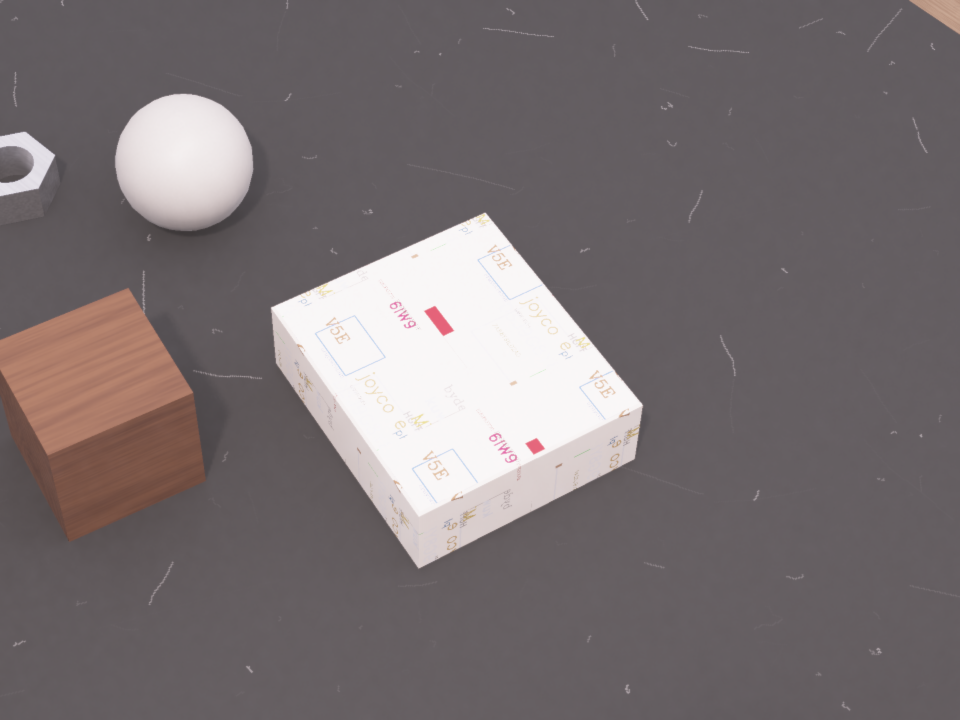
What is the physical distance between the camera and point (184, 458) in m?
0.57

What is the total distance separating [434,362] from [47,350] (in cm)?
10.9

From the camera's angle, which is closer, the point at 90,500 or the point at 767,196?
the point at 90,500

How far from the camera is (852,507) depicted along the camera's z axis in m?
0.59

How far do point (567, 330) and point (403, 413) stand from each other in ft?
0.18

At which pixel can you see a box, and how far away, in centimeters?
[455,387], 57.5 centimeters

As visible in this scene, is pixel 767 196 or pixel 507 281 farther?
pixel 767 196

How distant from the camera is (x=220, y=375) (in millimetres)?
610

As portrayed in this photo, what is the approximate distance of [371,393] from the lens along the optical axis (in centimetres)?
57.3

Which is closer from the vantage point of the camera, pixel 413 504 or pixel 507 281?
pixel 413 504

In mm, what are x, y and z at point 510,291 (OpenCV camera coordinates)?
(9, -20, 597)

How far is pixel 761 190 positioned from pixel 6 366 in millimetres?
253

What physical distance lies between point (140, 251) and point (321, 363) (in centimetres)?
9.4

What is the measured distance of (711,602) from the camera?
1.857 feet

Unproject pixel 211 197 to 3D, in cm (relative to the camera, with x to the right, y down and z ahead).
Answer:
(-8.2, -5.0, 62.0)

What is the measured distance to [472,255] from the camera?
60.5 centimetres

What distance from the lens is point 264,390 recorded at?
60.7 cm

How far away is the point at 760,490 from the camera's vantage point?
590 millimetres

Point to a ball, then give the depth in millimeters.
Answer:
(184, 162), 613 millimeters
